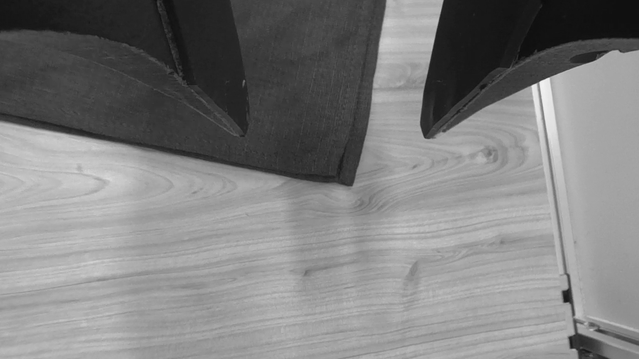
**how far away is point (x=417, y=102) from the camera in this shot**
22.4 cm

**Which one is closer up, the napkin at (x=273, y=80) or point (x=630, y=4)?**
point (x=630, y=4)

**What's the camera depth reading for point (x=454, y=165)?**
22.4 cm

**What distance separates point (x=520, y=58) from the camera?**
7.3 cm

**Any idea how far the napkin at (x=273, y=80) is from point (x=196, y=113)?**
4.5 cm

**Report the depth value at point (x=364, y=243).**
21.0 cm

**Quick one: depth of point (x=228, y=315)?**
19.5 cm

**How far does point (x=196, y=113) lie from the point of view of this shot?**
20.3 cm

